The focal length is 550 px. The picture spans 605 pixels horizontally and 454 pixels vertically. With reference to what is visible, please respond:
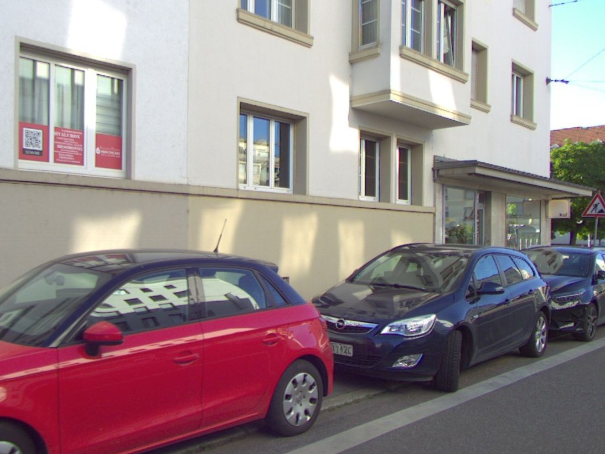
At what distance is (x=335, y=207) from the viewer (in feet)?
38.2

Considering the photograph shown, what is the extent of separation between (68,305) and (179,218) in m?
5.28

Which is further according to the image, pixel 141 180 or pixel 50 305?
pixel 141 180

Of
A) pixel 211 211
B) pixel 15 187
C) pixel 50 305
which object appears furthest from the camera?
pixel 211 211

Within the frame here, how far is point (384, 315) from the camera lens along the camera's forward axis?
5811 mm

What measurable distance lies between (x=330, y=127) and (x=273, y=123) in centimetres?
205

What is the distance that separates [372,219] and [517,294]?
5594mm

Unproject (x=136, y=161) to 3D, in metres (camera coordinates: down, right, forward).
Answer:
(-0.95, -2.49, 8.00)

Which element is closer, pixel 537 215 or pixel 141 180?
pixel 141 180

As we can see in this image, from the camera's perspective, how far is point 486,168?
14553 mm

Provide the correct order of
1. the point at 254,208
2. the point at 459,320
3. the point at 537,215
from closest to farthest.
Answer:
the point at 459,320 → the point at 254,208 → the point at 537,215

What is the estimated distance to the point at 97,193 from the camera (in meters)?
7.40

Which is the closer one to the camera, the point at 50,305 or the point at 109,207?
the point at 50,305

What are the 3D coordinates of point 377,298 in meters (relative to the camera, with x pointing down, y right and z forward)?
(0.74, 0.79, 6.19)

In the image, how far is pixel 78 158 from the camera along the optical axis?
748 centimetres

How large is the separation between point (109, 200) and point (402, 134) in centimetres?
816

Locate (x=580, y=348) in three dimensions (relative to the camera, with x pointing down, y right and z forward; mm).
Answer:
(1680, 3903, 8619)

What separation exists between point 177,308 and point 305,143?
6.49 m

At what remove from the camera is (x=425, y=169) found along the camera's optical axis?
14.5m

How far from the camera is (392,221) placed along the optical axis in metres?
13.3

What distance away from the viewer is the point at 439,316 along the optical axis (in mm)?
5914

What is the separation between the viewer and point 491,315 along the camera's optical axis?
6728 mm

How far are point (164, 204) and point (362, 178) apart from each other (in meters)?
5.90
